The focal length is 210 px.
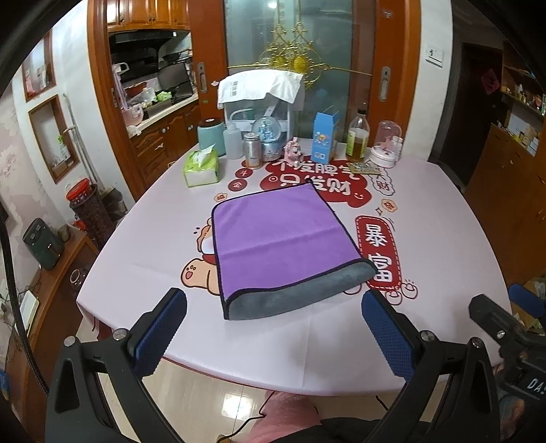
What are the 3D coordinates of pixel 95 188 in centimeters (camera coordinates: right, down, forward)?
(-122.2, -29.6, 104.6)

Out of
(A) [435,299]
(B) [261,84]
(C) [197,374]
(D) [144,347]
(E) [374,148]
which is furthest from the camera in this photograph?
(C) [197,374]

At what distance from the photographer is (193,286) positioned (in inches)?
14.88

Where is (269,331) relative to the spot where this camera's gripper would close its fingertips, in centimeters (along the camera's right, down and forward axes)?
(-0.4, 13.0, 18.9)

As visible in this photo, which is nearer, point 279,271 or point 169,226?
point 279,271

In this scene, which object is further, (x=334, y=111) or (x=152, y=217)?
(x=334, y=111)

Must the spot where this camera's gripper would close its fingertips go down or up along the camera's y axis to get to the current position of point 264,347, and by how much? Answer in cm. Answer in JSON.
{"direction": "down", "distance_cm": 15.1}

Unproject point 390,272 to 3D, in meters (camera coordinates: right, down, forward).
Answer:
(0.248, 0.088, 0.385)

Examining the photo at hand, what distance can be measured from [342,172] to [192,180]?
47.7 cm

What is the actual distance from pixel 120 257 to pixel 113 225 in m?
1.231

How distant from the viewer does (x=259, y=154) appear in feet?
2.084

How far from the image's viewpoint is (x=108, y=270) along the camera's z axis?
0.394 m

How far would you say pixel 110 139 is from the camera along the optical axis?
97.5cm

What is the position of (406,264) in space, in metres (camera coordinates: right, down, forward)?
(0.302, 0.076, 0.395)

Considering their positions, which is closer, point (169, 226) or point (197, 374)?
point (169, 226)

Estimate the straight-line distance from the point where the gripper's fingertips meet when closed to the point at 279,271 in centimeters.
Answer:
26.8

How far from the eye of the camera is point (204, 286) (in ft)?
1.238

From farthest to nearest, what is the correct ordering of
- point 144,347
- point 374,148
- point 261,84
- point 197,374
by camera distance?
point 197,374 → point 374,148 → point 261,84 → point 144,347

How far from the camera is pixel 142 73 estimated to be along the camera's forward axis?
142.6 cm

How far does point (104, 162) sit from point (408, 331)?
176.6 cm

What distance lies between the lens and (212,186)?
605 mm

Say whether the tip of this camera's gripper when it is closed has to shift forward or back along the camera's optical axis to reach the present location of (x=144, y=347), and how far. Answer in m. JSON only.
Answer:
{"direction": "back", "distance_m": 0.067}

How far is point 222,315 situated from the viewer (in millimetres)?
338

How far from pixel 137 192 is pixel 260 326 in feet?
4.905

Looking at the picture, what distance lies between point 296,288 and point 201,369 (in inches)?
8.54

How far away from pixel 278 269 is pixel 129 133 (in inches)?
56.28

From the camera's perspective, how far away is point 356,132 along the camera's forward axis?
62.1 centimetres
